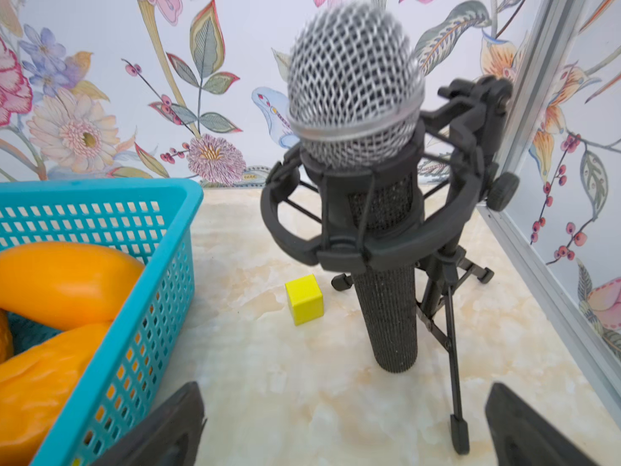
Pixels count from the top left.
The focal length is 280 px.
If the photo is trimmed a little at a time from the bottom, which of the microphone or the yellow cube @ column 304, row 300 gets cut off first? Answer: the yellow cube
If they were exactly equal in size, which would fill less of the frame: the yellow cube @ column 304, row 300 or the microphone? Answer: the yellow cube
